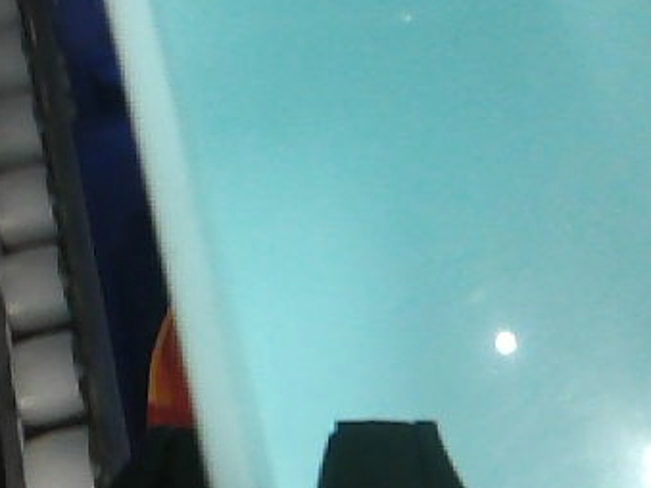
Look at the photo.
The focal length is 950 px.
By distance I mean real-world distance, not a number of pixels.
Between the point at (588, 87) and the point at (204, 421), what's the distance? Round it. 15 cm
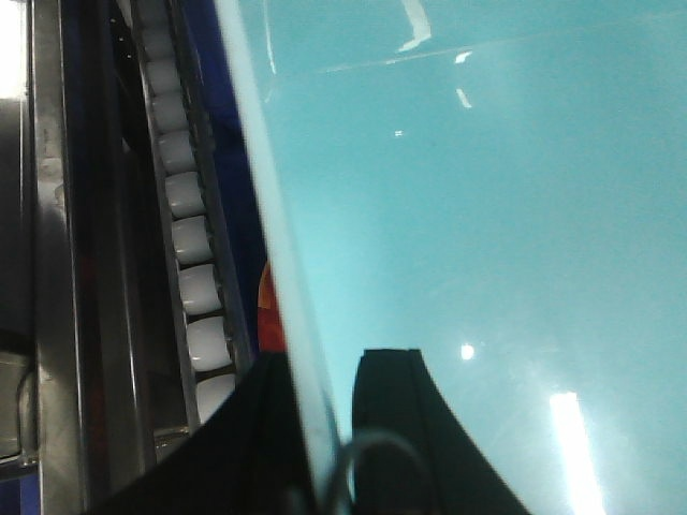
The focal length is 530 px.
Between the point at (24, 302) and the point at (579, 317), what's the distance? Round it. 29 cm
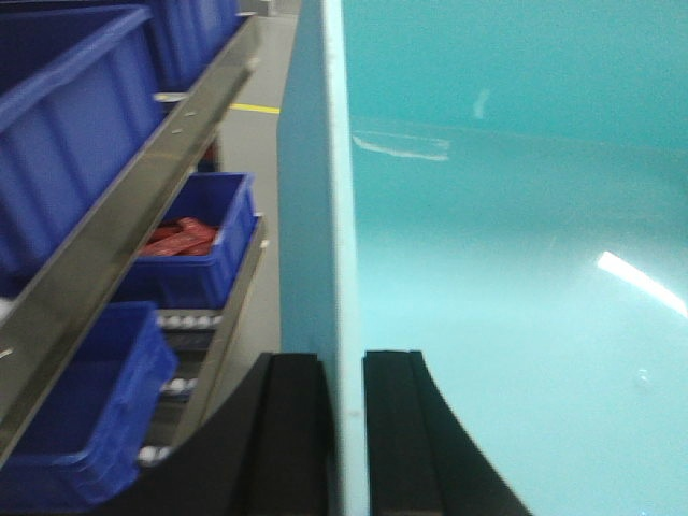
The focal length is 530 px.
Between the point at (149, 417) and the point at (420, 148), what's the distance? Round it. 102 cm
